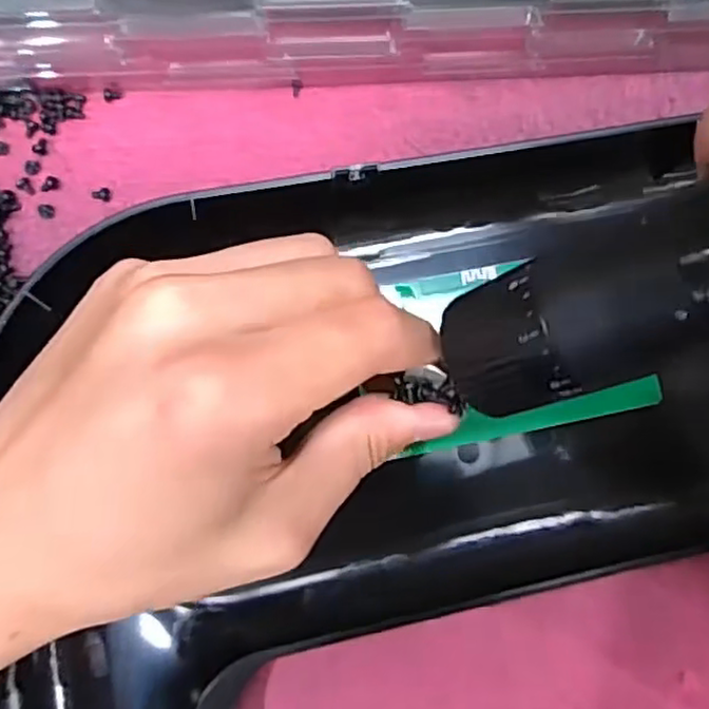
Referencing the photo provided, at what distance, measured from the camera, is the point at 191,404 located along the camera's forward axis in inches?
5.57

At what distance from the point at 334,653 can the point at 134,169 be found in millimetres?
186

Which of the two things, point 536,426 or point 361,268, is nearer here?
point 361,268

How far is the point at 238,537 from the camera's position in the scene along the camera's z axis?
0.557 feet

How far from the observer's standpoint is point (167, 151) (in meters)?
0.26

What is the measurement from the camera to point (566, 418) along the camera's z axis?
259 millimetres

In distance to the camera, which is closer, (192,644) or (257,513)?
(257,513)

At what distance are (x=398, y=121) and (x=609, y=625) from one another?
0.20 meters

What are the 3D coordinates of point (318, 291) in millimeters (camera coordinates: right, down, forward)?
(-8, -16, 170)

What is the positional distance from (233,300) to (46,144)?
5.90 inches

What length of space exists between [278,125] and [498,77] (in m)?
0.09

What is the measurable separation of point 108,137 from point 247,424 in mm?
165

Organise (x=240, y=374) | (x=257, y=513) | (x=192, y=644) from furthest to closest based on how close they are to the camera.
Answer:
(x=192, y=644)
(x=257, y=513)
(x=240, y=374)

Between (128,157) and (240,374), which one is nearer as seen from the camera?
(240,374)

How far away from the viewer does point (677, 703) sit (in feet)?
0.84

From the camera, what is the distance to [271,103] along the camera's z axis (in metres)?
0.27

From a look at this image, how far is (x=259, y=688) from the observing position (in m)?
0.25

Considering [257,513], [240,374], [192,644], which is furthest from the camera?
[192,644]

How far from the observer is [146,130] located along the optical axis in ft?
0.86

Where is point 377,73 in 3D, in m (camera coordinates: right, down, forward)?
(0.009, -0.112, 0.264)

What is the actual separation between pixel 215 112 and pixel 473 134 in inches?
3.97

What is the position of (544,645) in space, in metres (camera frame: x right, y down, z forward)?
(0.068, 0.099, 0.259)

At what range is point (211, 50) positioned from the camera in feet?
0.83
